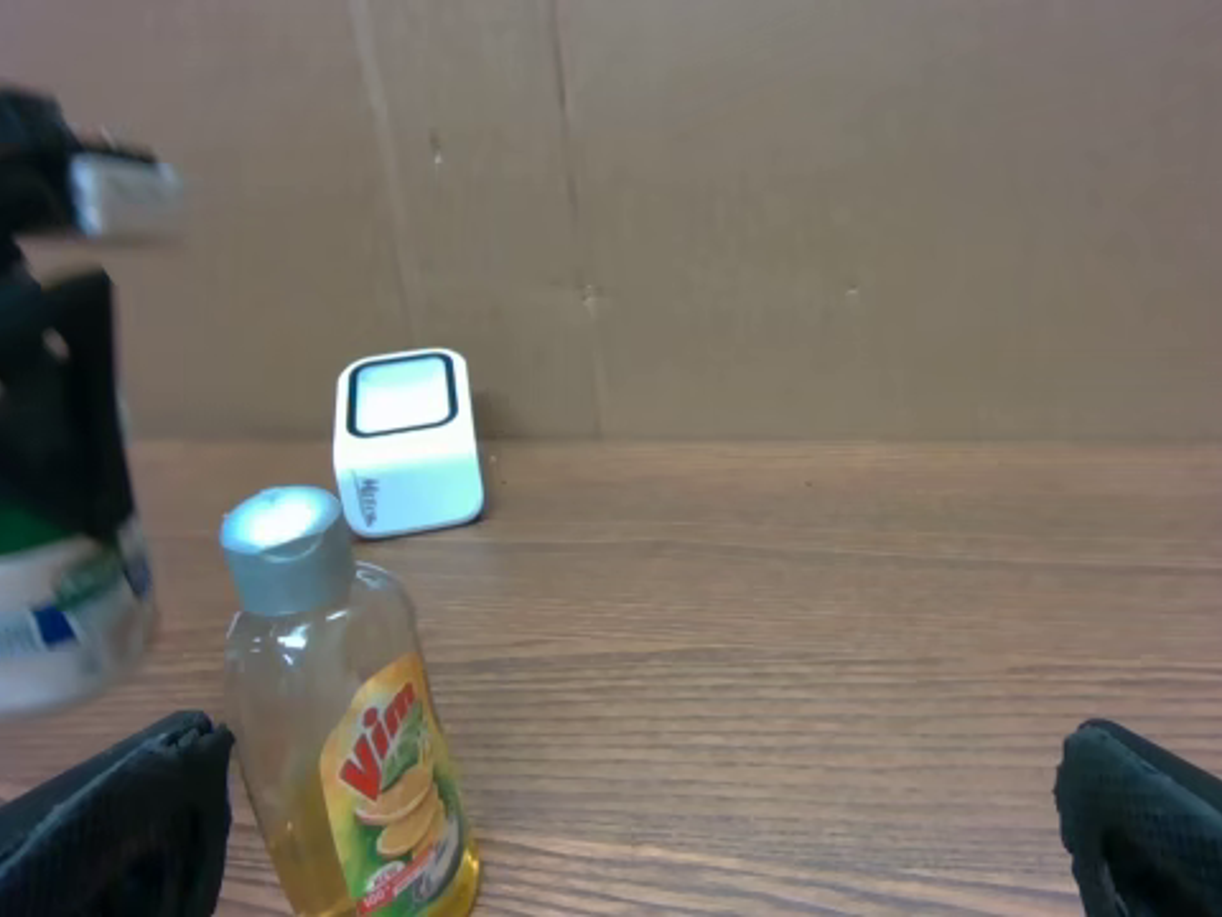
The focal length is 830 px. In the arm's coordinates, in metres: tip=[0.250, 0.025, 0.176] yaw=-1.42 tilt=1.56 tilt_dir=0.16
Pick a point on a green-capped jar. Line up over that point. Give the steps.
Green-capped jar: pixel (11, 612)
Going straight down, the gripper lands: below the image
Error right in the image: about -0.196 m
Error up in the image: about 0.123 m
Image right, in the arm's axes = (cos(yaw), sin(yaw)) = (cos(-1.42), sin(-1.42)) = (0.150, -0.989)
Image up, in the arm's axes = (-sin(yaw), cos(yaw)) = (0.989, 0.150)
Move = error right * image right + error up * image up = -0.196 * (0.150, -0.989) + 0.123 * (0.989, 0.150) = (0.092, 0.212) m
Goal = tip + move = (0.250, 0.025) + (0.092, 0.212) = (0.342, 0.237) m
Length of the move = sqrt(0.092^2 + 0.212^2) = 0.231 m
Lined up before moving (within 0.02 m)? 0.231 >= 0.02, so no
